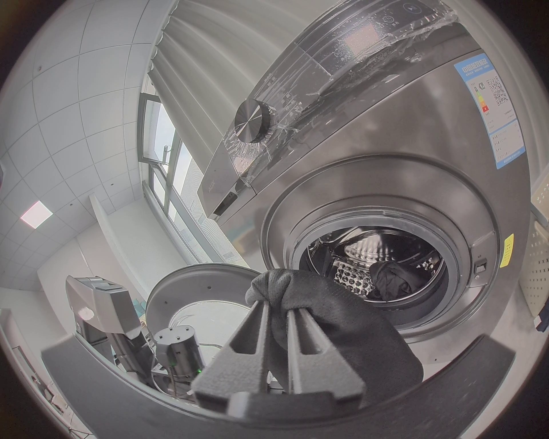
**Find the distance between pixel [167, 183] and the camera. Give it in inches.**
That's 89.5 inches.

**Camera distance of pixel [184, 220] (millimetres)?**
Approximately 2401 millimetres.

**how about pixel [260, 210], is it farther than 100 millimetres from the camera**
yep

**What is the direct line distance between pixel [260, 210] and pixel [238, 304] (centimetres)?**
Roughly 23.0 centimetres.

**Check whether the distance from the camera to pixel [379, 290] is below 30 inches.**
yep

